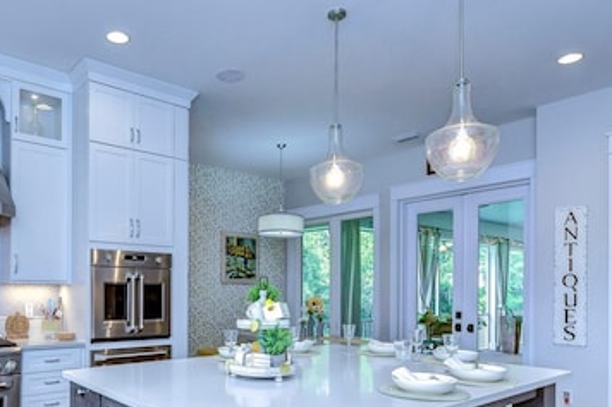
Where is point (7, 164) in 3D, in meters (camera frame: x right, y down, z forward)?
(-2.25, -0.31, 3.65)

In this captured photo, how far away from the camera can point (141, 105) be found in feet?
13.2

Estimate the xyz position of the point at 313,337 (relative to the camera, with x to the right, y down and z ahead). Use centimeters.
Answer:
(4, 92, 349)

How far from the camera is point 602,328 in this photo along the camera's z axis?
4.43 meters

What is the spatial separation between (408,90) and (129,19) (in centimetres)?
229

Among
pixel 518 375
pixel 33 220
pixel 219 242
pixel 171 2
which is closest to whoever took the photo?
pixel 518 375

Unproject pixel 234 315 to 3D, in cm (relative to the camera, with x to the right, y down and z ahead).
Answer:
(-97, 150, 668)

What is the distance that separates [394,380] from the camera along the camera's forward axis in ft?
6.65

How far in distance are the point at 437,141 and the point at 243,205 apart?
4469 millimetres

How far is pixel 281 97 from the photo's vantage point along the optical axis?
4.51 m

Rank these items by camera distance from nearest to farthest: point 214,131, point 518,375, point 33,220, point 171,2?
point 518,375 → point 171,2 → point 33,220 → point 214,131

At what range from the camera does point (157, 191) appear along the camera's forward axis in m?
4.06

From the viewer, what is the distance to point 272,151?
6.16m

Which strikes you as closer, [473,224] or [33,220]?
[33,220]

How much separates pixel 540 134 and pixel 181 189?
319cm

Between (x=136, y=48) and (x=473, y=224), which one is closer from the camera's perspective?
(x=136, y=48)

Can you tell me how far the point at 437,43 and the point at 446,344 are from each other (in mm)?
1998

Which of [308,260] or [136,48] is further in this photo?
[308,260]

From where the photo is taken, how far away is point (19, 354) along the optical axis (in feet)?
10.4

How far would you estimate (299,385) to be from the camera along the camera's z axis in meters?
2.08

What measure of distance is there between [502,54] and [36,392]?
157 inches

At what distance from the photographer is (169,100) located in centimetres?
422

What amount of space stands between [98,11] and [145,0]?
1.04ft
